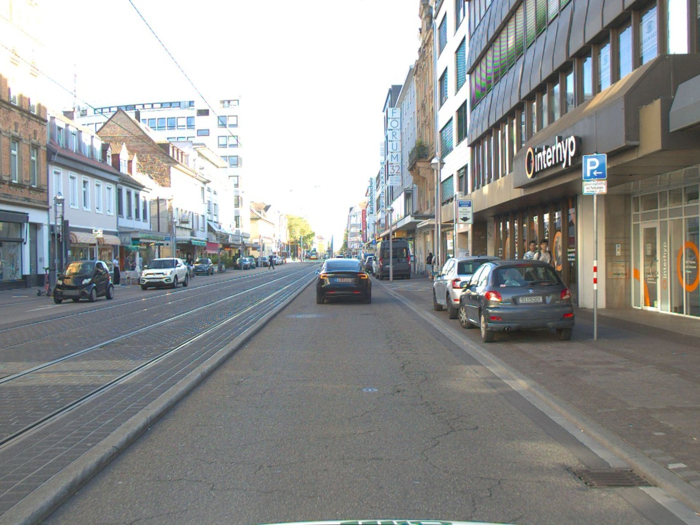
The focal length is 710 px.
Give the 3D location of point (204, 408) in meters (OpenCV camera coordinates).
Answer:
(-1.51, 1.44, 7.37)

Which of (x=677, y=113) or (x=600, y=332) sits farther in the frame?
(x=600, y=332)

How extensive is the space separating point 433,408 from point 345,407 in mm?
922

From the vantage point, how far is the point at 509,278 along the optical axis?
12714 millimetres

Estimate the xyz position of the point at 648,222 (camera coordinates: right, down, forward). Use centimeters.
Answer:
(781, -100, 1840)

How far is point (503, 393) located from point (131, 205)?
52.3 meters

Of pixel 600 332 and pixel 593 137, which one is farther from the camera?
pixel 600 332

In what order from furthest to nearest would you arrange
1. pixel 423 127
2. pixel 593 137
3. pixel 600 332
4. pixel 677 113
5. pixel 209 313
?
pixel 423 127
pixel 209 313
pixel 600 332
pixel 593 137
pixel 677 113

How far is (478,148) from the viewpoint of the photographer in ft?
110

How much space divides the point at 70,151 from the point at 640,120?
40854mm

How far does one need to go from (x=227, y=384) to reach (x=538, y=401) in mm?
3675

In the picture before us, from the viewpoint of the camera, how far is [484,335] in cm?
1290

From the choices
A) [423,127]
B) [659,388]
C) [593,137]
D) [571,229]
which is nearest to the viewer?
[659,388]

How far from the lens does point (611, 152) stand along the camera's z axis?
12.4 meters

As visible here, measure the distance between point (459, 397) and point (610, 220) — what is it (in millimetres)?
12946

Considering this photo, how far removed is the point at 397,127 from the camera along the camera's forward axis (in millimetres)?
71561

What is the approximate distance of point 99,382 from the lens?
27.4ft

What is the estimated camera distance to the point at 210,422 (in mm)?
6752

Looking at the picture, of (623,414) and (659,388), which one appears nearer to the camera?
(623,414)

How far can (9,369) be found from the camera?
9.66m

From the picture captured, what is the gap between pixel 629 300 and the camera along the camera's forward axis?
18.8m

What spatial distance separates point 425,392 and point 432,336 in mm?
5819

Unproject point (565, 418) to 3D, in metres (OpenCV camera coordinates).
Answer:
(2.16, 1.49, 7.09)
